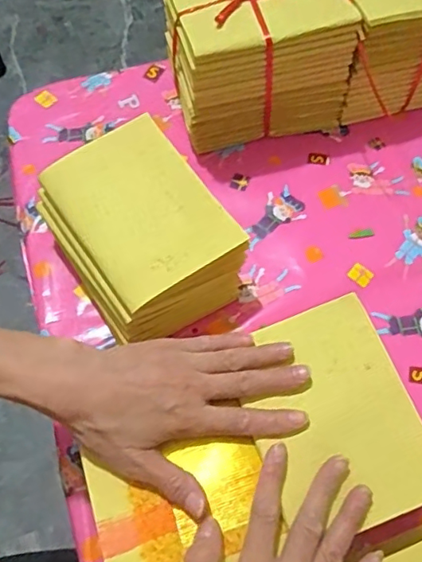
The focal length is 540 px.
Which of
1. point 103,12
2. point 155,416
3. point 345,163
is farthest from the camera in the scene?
point 103,12

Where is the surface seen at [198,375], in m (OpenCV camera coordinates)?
(-0.008, 0.067, 0.384)

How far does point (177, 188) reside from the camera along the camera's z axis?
0.454 meters

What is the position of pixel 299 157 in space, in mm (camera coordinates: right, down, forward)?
(95, -132, 572)

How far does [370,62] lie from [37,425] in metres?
1.034

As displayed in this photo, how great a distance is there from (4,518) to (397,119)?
41.53 inches

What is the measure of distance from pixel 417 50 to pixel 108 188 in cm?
32.8

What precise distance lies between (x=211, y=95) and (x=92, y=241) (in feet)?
0.595

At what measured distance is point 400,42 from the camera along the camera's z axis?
501 millimetres

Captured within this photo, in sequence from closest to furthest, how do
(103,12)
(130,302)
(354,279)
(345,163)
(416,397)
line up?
(130,302) → (416,397) → (354,279) → (345,163) → (103,12)

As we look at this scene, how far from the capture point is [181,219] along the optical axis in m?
0.442

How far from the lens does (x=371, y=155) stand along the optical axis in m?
0.573

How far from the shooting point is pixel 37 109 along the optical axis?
23.96 inches

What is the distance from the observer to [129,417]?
361 mm

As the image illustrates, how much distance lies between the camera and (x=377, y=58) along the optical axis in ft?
1.680

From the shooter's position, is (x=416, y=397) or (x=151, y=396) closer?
(x=151, y=396)

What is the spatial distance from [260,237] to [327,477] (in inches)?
9.75

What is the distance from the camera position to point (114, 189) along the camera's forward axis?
0.458 meters

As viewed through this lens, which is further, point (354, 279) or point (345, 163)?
point (345, 163)

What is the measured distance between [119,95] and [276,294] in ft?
1.006

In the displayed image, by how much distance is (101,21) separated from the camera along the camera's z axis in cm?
172.6

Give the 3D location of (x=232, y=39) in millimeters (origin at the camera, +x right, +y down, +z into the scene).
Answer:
(19, -208, 462)
